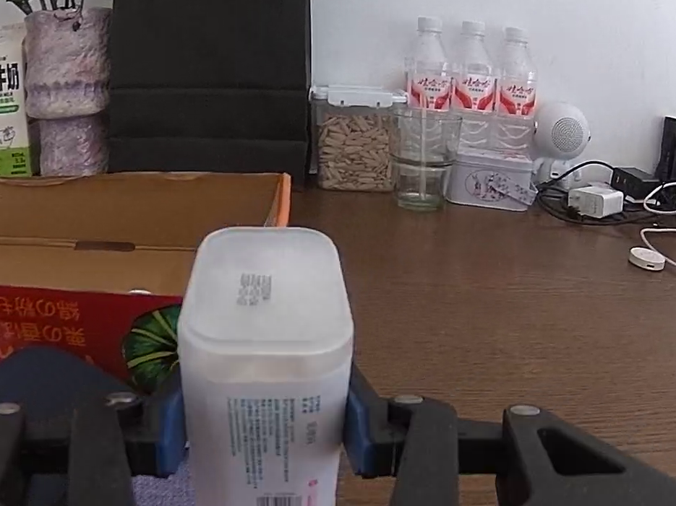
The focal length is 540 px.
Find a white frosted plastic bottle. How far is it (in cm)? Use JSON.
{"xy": [264, 348], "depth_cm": 10.2}
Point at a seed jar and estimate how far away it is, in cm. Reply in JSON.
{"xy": [355, 146], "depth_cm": 63.6}
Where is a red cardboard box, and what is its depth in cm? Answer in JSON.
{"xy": [33, 304], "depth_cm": 24.2}
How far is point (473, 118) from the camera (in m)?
0.645
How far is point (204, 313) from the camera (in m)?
0.109
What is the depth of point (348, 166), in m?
0.647
